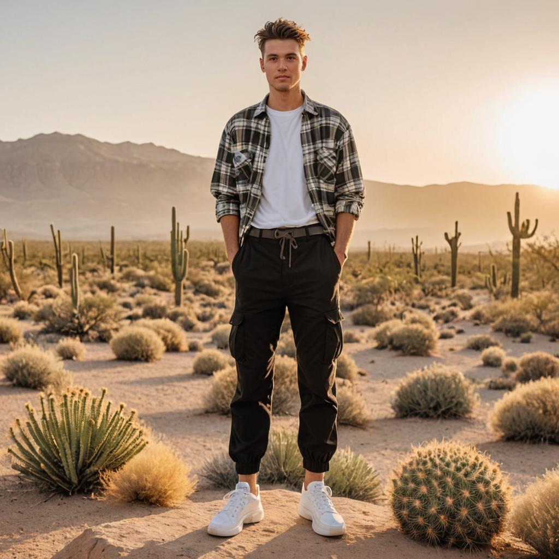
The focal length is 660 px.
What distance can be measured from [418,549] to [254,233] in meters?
2.01

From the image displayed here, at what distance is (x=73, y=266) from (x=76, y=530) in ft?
46.1

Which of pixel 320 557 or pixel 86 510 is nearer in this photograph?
pixel 320 557

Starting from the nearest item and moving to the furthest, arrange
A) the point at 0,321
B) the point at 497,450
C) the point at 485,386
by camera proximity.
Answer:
1. the point at 497,450
2. the point at 485,386
3. the point at 0,321

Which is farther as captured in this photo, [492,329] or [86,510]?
[492,329]

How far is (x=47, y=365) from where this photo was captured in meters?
10.6

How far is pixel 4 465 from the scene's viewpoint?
6.12 meters

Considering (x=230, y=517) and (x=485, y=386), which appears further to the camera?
(x=485, y=386)

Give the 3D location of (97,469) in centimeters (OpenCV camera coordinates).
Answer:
(-146, 153, 530)

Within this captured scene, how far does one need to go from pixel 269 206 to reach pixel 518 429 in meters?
6.16

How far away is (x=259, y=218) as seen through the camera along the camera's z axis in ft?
12.3

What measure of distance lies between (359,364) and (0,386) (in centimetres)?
758

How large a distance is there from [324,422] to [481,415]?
700 cm

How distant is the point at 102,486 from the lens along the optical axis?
534cm

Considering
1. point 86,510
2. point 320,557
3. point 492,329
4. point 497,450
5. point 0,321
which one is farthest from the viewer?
point 492,329

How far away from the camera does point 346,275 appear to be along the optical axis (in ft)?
127

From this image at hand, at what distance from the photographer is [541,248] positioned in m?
21.2

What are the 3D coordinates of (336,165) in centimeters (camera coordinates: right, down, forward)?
(33, -66, 384)

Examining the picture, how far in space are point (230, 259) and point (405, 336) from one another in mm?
12890

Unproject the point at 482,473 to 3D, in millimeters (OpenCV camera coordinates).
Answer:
(1213, 1158, 3939)

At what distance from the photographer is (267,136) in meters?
3.82

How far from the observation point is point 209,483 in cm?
608

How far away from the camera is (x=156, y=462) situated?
4988 mm
